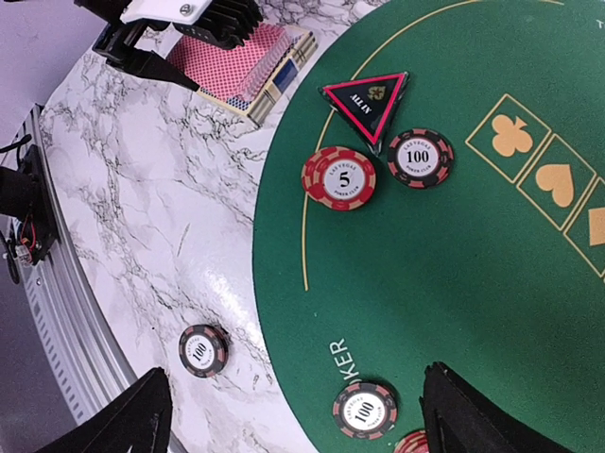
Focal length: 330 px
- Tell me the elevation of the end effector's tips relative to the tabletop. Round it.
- About 11 cm
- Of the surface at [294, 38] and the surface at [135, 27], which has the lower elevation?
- The surface at [294, 38]
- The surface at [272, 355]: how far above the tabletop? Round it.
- About 0 cm
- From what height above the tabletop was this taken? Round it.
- About 21 cm
